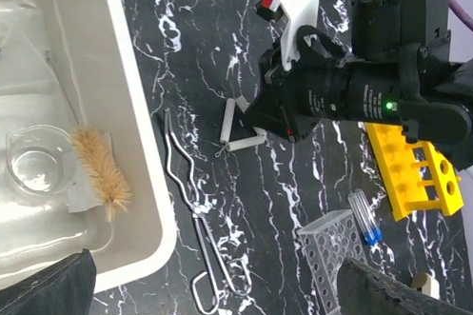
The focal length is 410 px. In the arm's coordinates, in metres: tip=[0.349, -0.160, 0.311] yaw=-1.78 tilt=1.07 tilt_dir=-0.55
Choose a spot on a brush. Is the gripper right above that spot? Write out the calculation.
Brush: pixel (90, 146)
Going straight down, the gripper lands at: (59, 252)
Gap right in the image ≈ 0.004 m
Gap up in the image ≈ 0.086 m
Image right, in the arm's axes = (cos(yaw), sin(yaw)) = (cos(-1.78), sin(-1.78)) = (-0.208, -0.978)
Image up, in the arm's axes = (-sin(yaw), cos(yaw)) = (0.978, -0.208)
Move = gap right × image right + gap up × image up = 0.004 × (-0.208, -0.978) + 0.086 × (0.978, -0.208) = (0.083, -0.022) m
Goal = tip + move = (0.349, -0.160) + (0.083, -0.022) = (0.432, -0.182) m
Length of the move = √(0.083² + (-0.022)²) = 0.086 m
Lined up (within 0.02 m)? 0.086 ≥ 0.02, so no
